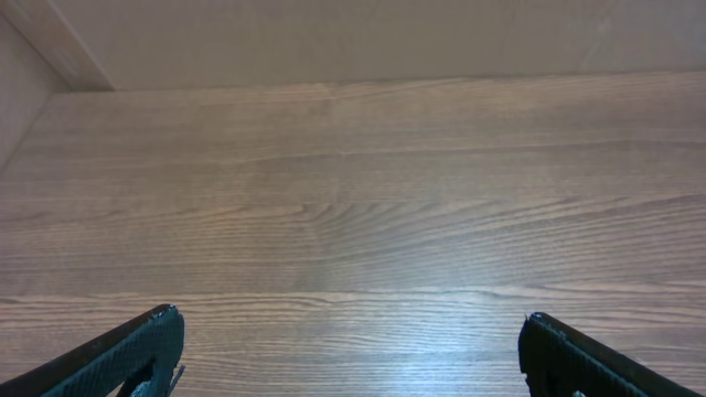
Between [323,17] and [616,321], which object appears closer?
[616,321]

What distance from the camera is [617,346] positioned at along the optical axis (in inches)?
15.06

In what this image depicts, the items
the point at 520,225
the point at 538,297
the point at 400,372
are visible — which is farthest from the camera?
the point at 520,225

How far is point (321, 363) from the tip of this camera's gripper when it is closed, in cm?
32.4

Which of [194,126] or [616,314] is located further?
[194,126]

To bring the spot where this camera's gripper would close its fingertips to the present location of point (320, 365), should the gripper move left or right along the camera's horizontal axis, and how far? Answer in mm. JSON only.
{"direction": "left", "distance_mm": 35}

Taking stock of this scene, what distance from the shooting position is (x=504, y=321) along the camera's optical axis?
40.1 cm

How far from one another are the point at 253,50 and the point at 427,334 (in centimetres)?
49.4

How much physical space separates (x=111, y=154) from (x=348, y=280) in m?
0.428

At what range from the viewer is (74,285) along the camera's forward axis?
17.42 inches

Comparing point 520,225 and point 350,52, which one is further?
point 350,52

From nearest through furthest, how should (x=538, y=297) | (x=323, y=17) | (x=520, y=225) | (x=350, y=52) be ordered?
(x=538, y=297) < (x=520, y=225) < (x=323, y=17) < (x=350, y=52)

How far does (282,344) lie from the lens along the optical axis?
0.397 m

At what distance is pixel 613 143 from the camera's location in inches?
21.09

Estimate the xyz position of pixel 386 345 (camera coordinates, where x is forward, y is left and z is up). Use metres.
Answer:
(0.392, -0.036, -0.160)

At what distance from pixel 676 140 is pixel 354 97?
49.8 cm

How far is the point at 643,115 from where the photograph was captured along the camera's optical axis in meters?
0.564

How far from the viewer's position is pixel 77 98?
2.078ft

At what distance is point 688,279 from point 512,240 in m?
0.202

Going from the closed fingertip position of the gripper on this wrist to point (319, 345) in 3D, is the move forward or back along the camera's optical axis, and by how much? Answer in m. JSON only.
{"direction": "forward", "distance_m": 0.299}

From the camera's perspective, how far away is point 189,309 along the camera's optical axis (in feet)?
1.381

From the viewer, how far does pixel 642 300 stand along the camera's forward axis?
0.408 meters

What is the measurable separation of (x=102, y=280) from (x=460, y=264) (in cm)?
44.7

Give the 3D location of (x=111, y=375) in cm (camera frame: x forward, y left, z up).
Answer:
(6.9, 4.7, -3.4)

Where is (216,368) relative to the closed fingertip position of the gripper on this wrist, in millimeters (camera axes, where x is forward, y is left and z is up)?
(290, 147, -149)

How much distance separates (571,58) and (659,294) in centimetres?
39.7

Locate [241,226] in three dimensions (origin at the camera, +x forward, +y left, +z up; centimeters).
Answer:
(47.9, 15.1, -3.6)
